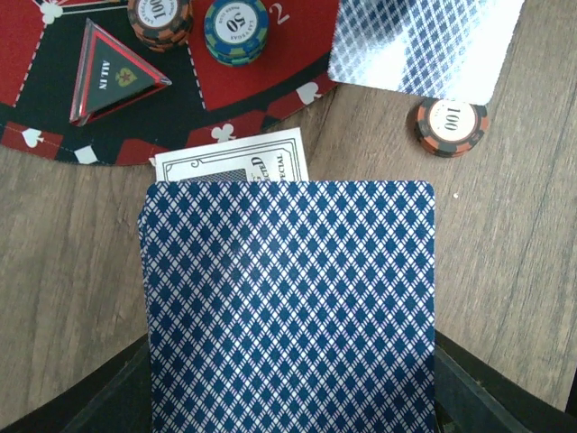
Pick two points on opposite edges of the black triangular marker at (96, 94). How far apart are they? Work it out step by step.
Actual span ≈ 6.0 cm
Edges: (75, 124), (129, 50)
Span in the image = √((129 − 75)² + (124 − 50)²) = 92 px
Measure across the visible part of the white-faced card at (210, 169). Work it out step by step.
Actual span ≈ 8.9 cm
Edges: (156, 179), (304, 153)
Span in the image = √((304 − 156)² + (179 − 153)²) = 150 px
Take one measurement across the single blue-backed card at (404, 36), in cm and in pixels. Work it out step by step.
Actual span ≈ 6.2 cm
Edges: (336, 26), (505, 53)
Span in the image = √((505 − 336)² + (53 − 26)²) = 171 px
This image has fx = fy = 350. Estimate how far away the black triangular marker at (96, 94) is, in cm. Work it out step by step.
Depth = focal length × actual span / span in the image = 350 × 6.0 / 92 = 22.8 cm
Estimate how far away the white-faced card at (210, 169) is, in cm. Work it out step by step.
Depth = focal length × actual span / span in the image = 350 × 8.9 / 150 = 20.8 cm
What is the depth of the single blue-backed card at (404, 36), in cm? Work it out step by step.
Depth = focal length × actual span / span in the image = 350 × 6.2 / 171 = 12.7 cm
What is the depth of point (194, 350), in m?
0.08
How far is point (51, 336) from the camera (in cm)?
23.1
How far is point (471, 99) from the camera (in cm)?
13.3
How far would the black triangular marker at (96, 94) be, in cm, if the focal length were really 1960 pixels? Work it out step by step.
Depth = focal length × actual span / span in the image = 1960 × 6.0 / 92 = 127.8 cm
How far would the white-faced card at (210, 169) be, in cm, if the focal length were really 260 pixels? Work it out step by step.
Depth = focal length × actual span / span in the image = 260 × 8.9 / 150 = 15.4 cm
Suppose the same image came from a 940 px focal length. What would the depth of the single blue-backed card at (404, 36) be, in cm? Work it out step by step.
Depth = focal length × actual span / span in the image = 940 × 6.2 / 171 = 34.1 cm
